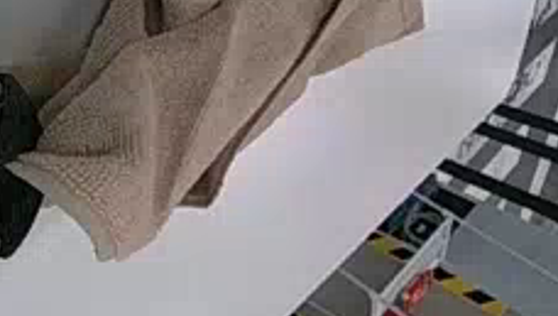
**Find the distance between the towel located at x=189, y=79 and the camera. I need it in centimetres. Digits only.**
25

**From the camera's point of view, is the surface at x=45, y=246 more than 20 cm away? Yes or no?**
yes

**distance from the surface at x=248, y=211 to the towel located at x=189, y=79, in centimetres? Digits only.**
22

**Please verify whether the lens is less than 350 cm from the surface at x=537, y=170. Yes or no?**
no

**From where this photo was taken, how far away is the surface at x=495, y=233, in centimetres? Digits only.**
271

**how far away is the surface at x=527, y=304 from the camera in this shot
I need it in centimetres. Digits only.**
237

